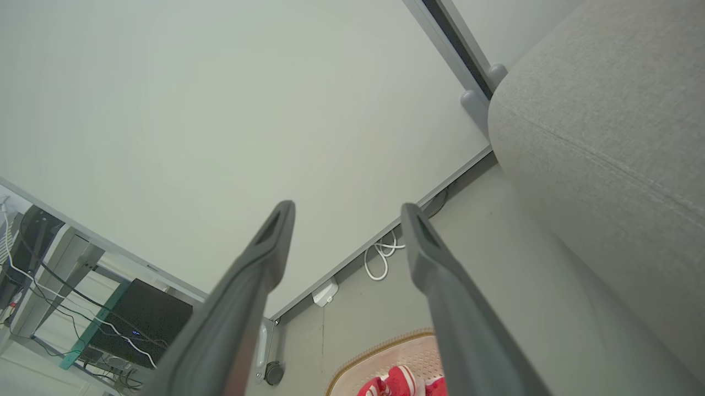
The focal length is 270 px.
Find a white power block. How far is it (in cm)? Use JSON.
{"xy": [324, 293], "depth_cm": 90.8}
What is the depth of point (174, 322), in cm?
177.1
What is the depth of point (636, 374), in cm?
32.9
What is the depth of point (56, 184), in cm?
63.8
